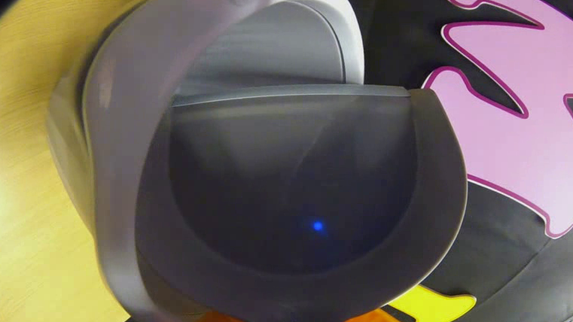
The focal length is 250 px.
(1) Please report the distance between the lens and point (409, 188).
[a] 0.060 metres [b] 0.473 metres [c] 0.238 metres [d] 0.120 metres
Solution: d
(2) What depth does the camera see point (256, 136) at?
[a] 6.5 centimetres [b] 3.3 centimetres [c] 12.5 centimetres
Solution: c
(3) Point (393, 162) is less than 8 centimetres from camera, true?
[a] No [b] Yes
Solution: a
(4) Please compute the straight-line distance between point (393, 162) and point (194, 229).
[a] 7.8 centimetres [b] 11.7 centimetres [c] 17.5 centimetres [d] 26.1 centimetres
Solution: b
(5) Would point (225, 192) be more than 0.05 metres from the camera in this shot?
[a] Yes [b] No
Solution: a
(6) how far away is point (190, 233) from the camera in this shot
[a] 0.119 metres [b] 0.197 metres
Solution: a
